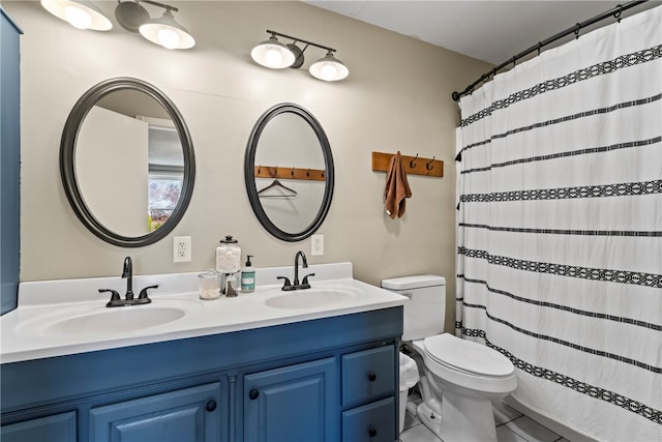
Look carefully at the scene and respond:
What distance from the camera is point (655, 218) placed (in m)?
1.29

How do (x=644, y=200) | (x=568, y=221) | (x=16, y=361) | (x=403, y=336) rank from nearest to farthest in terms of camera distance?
(x=16, y=361) → (x=644, y=200) → (x=568, y=221) → (x=403, y=336)

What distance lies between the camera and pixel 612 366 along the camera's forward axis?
141 centimetres

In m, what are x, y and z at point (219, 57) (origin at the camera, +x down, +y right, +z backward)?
(-0.88, -0.60, -1.61)

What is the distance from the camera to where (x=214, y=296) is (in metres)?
1.43

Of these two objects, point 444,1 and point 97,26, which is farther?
point 444,1

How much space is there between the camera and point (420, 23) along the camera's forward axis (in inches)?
79.4

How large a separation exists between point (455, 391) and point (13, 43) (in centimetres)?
260

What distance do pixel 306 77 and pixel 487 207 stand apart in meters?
1.47

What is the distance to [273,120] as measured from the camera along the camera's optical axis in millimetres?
1735

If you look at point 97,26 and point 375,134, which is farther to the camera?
point 375,134

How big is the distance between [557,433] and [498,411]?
316 mm

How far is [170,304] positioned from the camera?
133 centimetres

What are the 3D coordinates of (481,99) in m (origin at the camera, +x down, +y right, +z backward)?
(-0.86, 1.07, -2.14)

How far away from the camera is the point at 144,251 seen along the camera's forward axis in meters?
1.46

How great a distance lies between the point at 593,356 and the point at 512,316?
1.36 ft

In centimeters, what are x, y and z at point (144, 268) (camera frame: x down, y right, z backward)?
(23, -90, -145)

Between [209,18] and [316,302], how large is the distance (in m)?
1.62

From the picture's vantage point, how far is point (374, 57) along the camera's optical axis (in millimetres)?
2045

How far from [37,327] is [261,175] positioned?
111cm

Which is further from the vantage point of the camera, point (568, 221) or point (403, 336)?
point (403, 336)

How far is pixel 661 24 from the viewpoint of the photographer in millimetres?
1281

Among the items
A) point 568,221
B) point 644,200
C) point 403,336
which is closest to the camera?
point 644,200
